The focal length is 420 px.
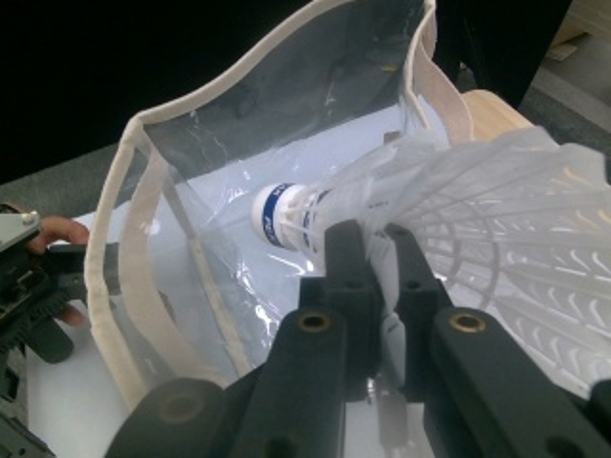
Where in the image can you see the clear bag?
(210,220)

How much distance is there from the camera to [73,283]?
284 mm

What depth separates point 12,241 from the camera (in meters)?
0.236

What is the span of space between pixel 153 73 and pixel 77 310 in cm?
116.0

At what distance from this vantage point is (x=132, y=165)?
241 millimetres

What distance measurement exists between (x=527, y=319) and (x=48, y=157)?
1531 mm

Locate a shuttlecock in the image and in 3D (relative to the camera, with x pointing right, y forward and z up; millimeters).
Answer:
[457, 208], at (58, 156, 8)

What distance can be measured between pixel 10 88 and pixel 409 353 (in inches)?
56.15

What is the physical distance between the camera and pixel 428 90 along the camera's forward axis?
0.297 meters

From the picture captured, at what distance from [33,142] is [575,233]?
1.508 metres

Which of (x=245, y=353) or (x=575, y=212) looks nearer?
(x=575, y=212)

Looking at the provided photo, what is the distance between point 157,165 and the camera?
0.896 ft

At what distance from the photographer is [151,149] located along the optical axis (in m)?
0.260

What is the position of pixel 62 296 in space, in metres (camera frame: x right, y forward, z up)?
(-0.159, 0.279, -0.044)

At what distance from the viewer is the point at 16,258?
25.6 cm

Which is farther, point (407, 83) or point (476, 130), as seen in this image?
point (476, 130)

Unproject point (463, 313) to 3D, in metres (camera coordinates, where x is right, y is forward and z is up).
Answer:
(0.028, 0.071, -0.015)

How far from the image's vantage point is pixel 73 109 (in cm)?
128.3
